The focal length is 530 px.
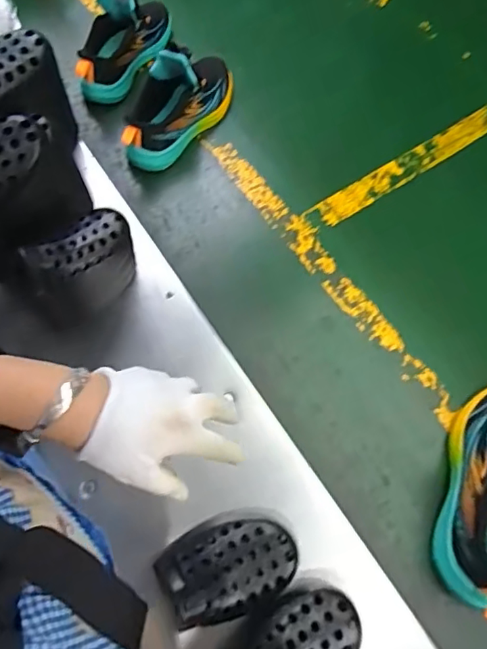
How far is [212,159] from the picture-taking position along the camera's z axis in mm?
742

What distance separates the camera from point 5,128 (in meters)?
0.499

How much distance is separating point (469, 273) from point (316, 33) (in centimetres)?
46.2

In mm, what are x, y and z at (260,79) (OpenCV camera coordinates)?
(27, -402, 812)

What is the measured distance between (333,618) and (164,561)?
15.3 centimetres

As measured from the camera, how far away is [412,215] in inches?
29.79

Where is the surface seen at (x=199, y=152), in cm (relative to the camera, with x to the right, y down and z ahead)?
(-6.6, -25.8, 74.6)

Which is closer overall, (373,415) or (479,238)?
(373,415)

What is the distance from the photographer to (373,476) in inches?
24.28

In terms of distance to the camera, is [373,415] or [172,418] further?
[373,415]

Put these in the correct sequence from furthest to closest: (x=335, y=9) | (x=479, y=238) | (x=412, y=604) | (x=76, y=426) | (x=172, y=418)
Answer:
(x=335, y=9) > (x=479, y=238) > (x=412, y=604) > (x=172, y=418) > (x=76, y=426)

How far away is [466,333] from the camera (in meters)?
0.720

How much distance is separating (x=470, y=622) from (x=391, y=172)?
1.696 ft

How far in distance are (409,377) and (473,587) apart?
0.668ft

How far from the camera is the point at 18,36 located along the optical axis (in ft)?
1.685

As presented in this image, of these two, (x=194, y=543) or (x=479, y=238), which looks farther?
(x=479, y=238)

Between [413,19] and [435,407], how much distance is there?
2.062 feet

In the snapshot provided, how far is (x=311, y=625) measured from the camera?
50.9cm

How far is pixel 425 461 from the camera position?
2.050ft

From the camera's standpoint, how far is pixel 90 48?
2.286ft

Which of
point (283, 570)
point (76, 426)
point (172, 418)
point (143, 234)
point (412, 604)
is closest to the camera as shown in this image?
point (76, 426)

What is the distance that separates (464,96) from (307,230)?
1.183ft

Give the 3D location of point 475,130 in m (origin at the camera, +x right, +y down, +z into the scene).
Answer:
(0.335, -0.288, 0.779)
